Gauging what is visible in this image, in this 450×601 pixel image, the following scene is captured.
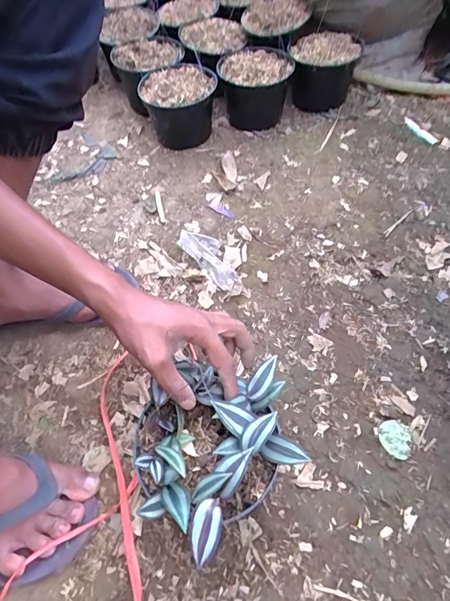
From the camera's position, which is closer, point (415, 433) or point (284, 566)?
point (284, 566)

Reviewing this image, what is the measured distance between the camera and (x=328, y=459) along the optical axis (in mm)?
485

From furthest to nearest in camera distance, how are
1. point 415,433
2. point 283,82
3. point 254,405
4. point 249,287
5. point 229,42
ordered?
point 229,42
point 283,82
point 249,287
point 415,433
point 254,405

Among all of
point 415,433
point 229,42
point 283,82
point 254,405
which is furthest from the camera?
point 229,42

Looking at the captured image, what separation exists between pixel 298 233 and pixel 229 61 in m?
0.37

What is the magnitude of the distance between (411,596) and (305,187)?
605 mm

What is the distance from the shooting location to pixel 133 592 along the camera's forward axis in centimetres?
41.9

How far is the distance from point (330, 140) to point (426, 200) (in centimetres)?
22.2

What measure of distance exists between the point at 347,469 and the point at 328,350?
0.16m

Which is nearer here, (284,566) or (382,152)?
(284,566)

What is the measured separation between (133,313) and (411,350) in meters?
0.39

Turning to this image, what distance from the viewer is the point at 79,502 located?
44.5cm

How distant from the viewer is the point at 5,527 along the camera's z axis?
425mm

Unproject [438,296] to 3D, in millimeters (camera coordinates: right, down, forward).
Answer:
(323, -6, 596)

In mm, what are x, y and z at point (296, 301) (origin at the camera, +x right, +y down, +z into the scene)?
(108, 1, 601)

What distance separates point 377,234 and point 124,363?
0.45 metres

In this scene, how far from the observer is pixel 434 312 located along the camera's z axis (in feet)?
1.91

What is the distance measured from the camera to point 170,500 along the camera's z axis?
36.0 cm

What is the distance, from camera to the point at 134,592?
1.376 feet

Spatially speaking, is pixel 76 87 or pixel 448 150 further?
pixel 448 150

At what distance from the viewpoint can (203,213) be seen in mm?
706

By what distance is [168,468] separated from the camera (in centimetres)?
37.5

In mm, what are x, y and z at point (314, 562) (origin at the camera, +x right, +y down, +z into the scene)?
(98, 285, 430)
